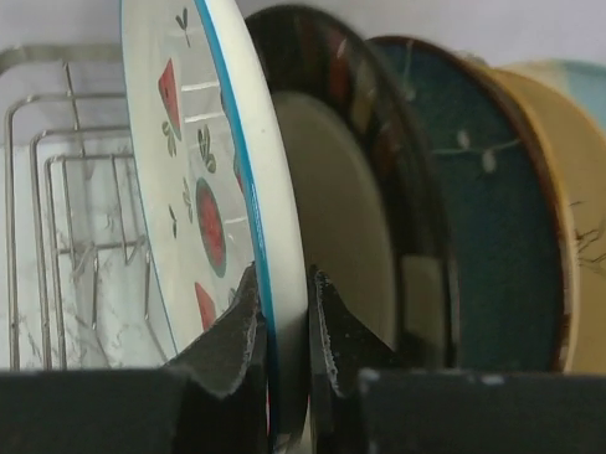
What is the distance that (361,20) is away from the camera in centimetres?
29.9

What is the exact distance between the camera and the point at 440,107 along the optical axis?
191 mm

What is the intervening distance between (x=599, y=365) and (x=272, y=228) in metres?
0.162

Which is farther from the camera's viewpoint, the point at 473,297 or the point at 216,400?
the point at 473,297

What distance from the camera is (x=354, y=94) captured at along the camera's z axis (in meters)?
0.159

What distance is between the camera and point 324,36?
0.166m

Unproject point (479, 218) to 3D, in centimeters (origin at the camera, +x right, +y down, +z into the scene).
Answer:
(6.5, -0.3, 17.8)

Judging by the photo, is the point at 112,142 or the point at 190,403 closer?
the point at 190,403

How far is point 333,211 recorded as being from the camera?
0.180m

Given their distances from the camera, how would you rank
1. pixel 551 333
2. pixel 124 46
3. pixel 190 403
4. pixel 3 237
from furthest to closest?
pixel 3 237 > pixel 124 46 > pixel 551 333 > pixel 190 403

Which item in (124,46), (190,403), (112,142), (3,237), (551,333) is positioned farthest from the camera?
(112,142)

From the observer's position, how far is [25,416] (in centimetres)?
3.3

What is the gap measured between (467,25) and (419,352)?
277 mm

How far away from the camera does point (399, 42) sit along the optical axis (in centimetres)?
20.4

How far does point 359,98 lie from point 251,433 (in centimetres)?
11.3

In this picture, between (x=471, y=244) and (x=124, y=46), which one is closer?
(x=471, y=244)

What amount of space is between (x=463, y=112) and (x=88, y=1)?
0.181 metres

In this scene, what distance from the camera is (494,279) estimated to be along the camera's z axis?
174mm

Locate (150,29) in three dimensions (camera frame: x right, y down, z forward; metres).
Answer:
(-0.067, -0.087, 0.210)

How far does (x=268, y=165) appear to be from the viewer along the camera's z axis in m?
0.103

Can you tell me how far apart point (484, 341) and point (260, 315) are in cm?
10.4

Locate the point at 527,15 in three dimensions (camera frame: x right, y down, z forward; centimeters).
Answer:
(16.1, -15.2, 34.4)

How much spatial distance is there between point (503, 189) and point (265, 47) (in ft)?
0.358
